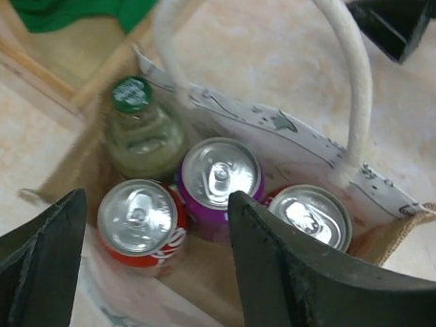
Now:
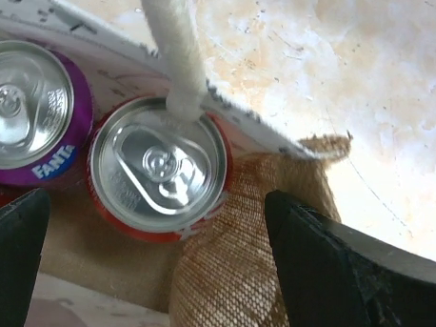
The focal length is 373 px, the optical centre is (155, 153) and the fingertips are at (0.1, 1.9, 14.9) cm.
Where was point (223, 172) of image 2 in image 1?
[347, 240]
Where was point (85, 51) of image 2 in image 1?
[272, 144]
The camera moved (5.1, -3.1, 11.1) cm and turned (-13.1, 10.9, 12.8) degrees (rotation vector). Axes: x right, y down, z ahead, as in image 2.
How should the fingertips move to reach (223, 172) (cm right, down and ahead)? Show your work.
Same point in image 1: (347, 240)
Lens distortion: small
With the camera's turn undone = (347, 240) rotated by (13.1, -10.9, -12.8) degrees = (266, 117)
Shift in y = 117 − 172 = -55 px
Pixels from centre = 117 − 153 = -36 px
Depth = (focal length × move down − pixels from centre × move ahead) / shift = (373 × (-3.1) − (-36) × 11.1) / (-55) = (-1156.3 − (-399.6)) / (-55) = -756.7 / (-55) = 13.8 cm
Right of the camera = (x − centre x) × depth / focal length = (223 − 155) × 13.8 / 373 = 2.5 cm
Down from the camera = (y − centre y) × depth / focal length = (172 − 153) × 13.8 / 373 = 0.7 cm
Offset = (right, down, depth) − fingertips = (2.5, 0.7, 13.8) − (0.1, 1.9, 14.9) = (2.4, -1.2, -1.1) cm
Would closing now pinch that exact spot? maybe
